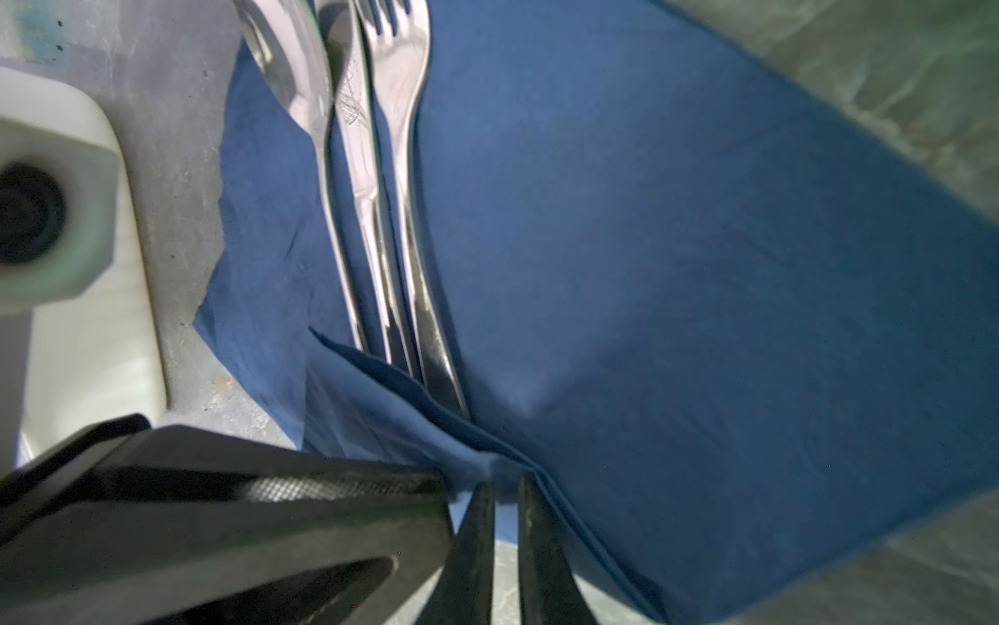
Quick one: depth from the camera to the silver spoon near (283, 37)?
99 millimetres.

